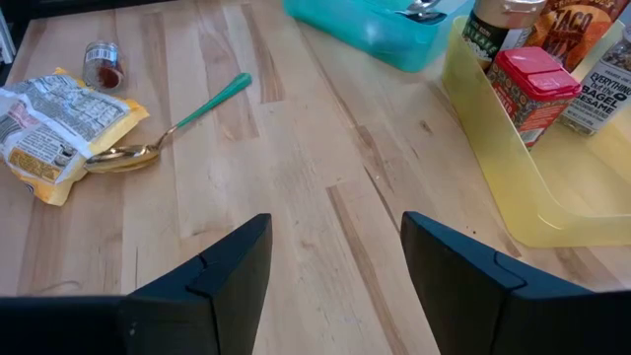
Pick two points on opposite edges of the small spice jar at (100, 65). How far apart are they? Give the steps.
Real span ≈ 4.5 cm
Edge pixels: (83, 64), (121, 68)
Span in pixels = √((121 − 83)² + (68 − 64)²) = 38 px
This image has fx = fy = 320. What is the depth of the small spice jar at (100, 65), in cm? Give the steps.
Depth = focal length × real span ÷ span in pixels = 320 × 4.5 ÷ 38 = 37.9 cm
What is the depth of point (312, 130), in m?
0.342
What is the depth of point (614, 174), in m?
0.310
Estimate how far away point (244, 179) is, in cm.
30.4
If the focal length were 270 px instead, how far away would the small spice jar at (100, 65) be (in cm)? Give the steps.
Depth = focal length × real span ÷ span in pixels = 270 × 4.5 ÷ 38 = 32.0 cm
